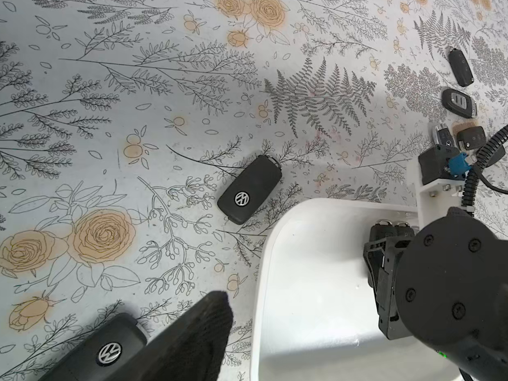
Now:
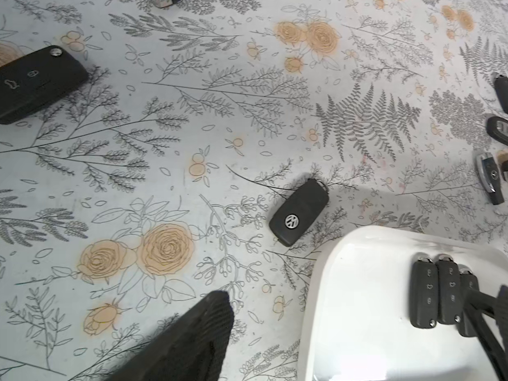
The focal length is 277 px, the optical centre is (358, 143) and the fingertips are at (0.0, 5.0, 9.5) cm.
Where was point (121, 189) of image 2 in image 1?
[43, 175]
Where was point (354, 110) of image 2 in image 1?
[306, 85]
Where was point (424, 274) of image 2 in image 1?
[381, 242]
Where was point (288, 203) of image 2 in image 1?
[238, 181]
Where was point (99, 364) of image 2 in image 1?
[31, 360]
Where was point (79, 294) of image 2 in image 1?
[0, 290]
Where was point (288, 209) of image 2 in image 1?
[237, 187]
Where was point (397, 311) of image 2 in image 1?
[356, 279]
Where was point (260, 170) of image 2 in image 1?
[206, 149]
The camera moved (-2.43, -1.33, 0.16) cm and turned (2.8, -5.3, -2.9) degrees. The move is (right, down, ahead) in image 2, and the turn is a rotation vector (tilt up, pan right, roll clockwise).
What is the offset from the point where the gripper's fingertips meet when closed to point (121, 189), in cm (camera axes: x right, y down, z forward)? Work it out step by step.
In image 1: (43, 175)
Lens distortion: small
Without the rotation = (43, 175) rotated by (-2.8, 5.3, 2.9) degrees = (94, 171)
Parallax in x = 94 - 121 = -27 px
Pixels from centre = 94 - 358 = -264 px
Depth = (focal length × move right - pixels from centre × move ahead) / parallax = (277 × (-2.43) - (-264) × 0.16) / (-27) = (-673.11 - (-42.24)) / (-27) = -630.87 / (-27) = 23.4 cm
Right of the camera ≈ -20.1 cm
Down from the camera ≈ 3.6 cm
Offset = (right, down, depth) - fingertips = (-20.1, 3.6, 23.4) - (0.0, 5.0, 9.5) = (-20.1, -1.4, 13.9) cm
Is that point where the fingertips would close? no
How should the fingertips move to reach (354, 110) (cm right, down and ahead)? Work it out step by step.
In image 1: (306, 85)
Lens distortion: small
Without the rotation = (306, 85) rotated by (-2.8, 5.3, 2.9) degrees = (335, 98)
Parallax in x = 335 - 354 = -19 px
Pixels from centre = 335 - 358 = -23 px
Depth = (focal length × move right - pixels from centre × move ahead) / parallax = (277 × (-2.43) - (-23) × 0.16) / (-19) = (-673.11 - (-3.68)) / (-19) = -669.43 / (-19) = 35.2 cm
Right of the camera ≈ -0.5 cm
Down from the camera ≈ -3.9 cm
Offset = (right, down, depth) - fingertips = (-0.5, -3.9, 35.2) - (0.0, 5.0, 9.5) = (-0.5, -8.9, 25.7) cm
Is that point where the fingertips would close? no
